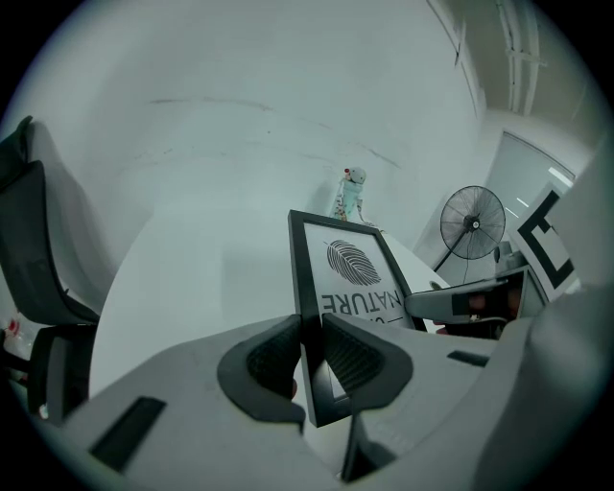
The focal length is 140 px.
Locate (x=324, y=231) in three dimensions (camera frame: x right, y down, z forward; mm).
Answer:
(20, -14, 169)

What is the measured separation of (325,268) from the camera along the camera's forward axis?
0.475 feet

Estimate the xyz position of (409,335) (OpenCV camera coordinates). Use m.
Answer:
(0.055, 0.050, 0.062)

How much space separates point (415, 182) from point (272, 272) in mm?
1064

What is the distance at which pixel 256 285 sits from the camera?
0.801 feet

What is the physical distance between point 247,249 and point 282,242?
9.4 cm

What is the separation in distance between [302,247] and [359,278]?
0.070 m

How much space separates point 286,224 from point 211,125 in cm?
35.5

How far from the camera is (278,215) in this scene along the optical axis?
1.610 ft

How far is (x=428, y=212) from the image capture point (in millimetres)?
1205

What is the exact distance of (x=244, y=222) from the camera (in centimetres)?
39.4

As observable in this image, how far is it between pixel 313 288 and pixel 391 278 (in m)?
0.107

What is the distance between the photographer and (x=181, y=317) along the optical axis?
0.515 ft

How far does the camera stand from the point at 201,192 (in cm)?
36.2

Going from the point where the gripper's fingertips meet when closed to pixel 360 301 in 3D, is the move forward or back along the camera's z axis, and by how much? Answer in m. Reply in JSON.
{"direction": "forward", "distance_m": 0.029}

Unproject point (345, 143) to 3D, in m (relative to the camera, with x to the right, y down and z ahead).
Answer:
(0.140, -0.371, 0.464)

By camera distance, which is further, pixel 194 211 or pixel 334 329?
pixel 194 211

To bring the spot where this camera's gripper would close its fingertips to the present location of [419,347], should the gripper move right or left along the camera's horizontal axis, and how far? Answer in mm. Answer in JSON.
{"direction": "right", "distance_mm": 45}

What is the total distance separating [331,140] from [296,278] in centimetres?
50.6

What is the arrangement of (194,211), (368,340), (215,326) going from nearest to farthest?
1. (368,340)
2. (215,326)
3. (194,211)

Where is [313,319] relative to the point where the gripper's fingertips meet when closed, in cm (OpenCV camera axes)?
(-0.3, 1.2, 0.6)

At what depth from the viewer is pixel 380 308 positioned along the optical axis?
0.140 m

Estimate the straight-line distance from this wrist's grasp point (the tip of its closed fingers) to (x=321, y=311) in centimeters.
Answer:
1.6

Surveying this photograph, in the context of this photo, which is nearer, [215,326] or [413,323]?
[413,323]

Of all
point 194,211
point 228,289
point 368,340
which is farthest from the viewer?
point 194,211

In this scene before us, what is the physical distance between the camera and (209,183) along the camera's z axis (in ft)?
1.183

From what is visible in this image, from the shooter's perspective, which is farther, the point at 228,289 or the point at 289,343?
the point at 228,289
